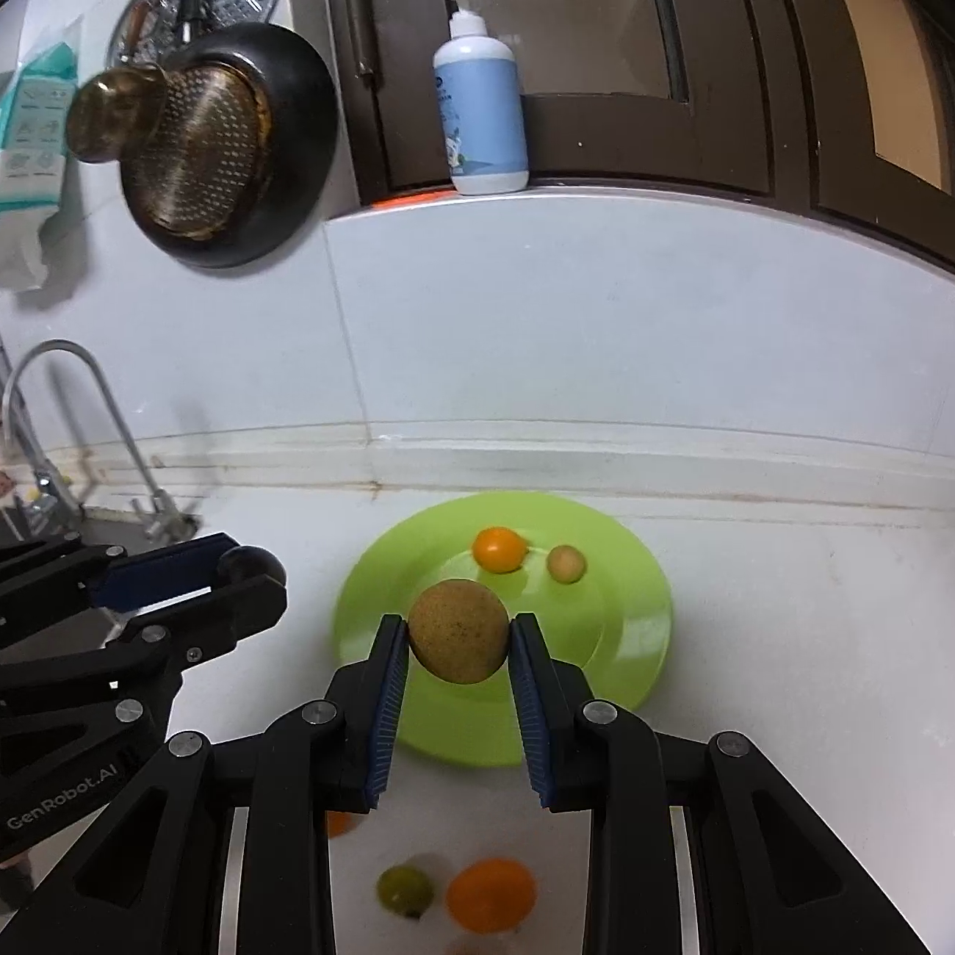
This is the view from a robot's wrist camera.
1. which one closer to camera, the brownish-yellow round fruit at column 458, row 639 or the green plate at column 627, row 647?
brownish-yellow round fruit
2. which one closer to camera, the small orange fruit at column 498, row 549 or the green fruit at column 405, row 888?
green fruit
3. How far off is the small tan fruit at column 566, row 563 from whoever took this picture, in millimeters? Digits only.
298
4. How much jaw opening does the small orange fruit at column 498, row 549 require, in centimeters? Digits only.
3.7
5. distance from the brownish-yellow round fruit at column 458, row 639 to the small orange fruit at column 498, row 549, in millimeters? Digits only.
200
